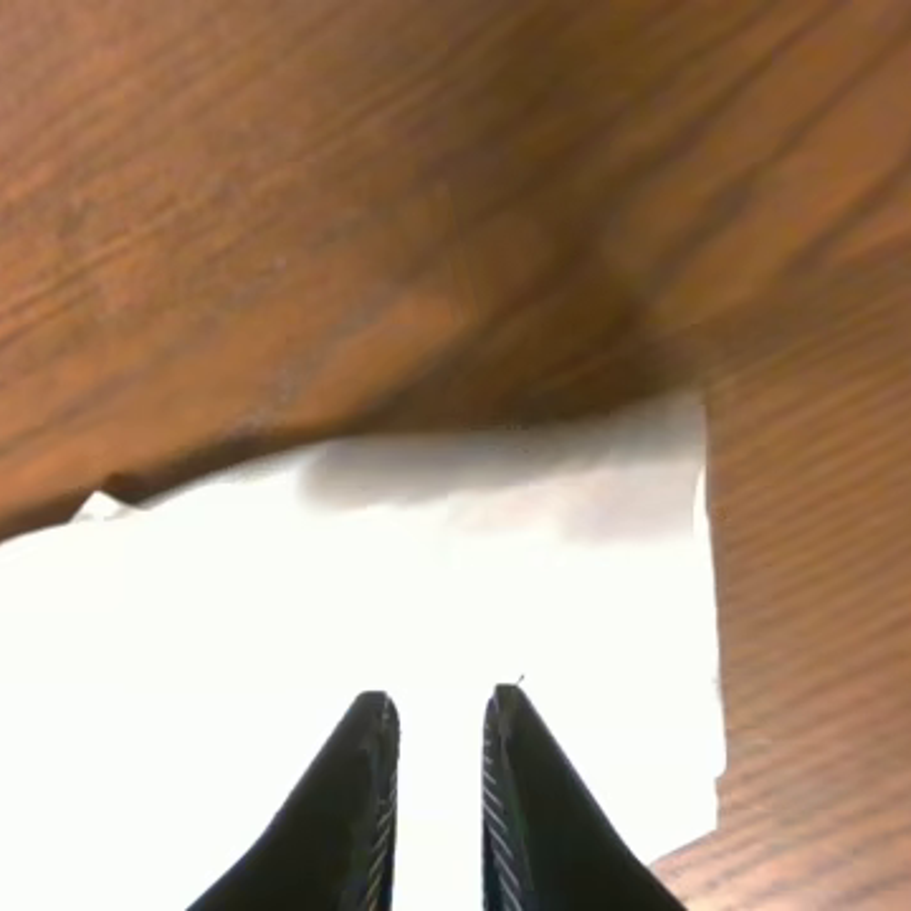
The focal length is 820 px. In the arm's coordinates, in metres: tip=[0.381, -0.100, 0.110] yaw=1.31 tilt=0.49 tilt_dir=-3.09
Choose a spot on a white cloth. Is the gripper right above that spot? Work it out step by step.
White cloth: pixel (24, 742)
Going straight down, the gripper lands at: (517, 601)
Offset right in the image ≈ -0.142 m
Offset up in the image ≈ -0.045 m
Image right, in the arm's axes = (cos(yaw), sin(yaw)) = (cos(1.31), sin(1.31)) = (0.258, 0.966)
Image up, in the arm's axes = (-sin(yaw), cos(yaw)) = (-0.966, 0.258)
Move = offset right × image right + offset up × image up = -0.142 × (0.258, 0.966) + (-0.045) × (-0.966, 0.258) = (0.007, -0.149) m
Target = tip + move = (0.381, -0.100) + (0.007, -0.149) = (0.388, -0.249) m
Distance to move = √(0.007² + (-0.149)²) = 0.149 m
Lined up (within 0.02 m)? 0.149 ≥ 0.02, so no
